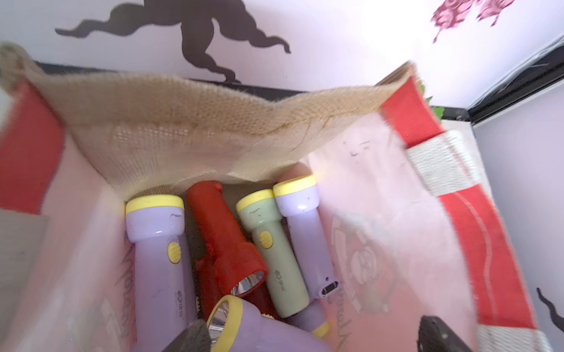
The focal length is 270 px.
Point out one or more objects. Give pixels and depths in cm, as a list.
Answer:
- pale green flashlight [278, 262]: 26.5 cm
- lilac flashlight [158, 279]: 22.8 cm

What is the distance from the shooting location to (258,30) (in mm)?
340

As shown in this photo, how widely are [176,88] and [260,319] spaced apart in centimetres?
18.8

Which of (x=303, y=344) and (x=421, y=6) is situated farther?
(x=421, y=6)

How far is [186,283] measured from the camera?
0.798 feet

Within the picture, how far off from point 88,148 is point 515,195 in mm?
746

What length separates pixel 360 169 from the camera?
0.760ft

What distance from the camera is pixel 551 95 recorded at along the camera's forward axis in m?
0.494

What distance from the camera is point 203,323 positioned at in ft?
0.315

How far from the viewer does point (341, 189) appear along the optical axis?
10.39 inches

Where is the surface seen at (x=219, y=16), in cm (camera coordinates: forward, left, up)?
(31.8, 6.8, 16.8)

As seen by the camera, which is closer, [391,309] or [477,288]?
[477,288]

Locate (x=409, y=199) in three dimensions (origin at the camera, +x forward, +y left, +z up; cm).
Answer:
(20.4, -10.3, -1.8)

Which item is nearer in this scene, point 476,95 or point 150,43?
point 150,43

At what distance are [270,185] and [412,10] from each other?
0.287 m

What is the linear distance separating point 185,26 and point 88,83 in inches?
10.45

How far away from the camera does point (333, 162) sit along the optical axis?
0.257m

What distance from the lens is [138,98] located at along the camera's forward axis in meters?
0.106
